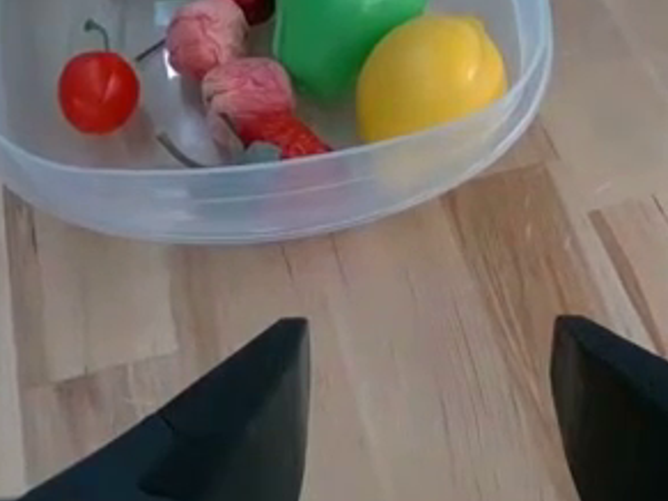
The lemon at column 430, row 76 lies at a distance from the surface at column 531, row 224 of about 5.8 cm.
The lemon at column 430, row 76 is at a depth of 21.0 cm.
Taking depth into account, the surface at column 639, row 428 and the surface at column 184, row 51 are 18.9 cm apart.
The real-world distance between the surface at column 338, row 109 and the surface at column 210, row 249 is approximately 6.2 cm.
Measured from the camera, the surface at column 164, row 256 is 22.8 cm away.
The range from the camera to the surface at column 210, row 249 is 22.9 cm.
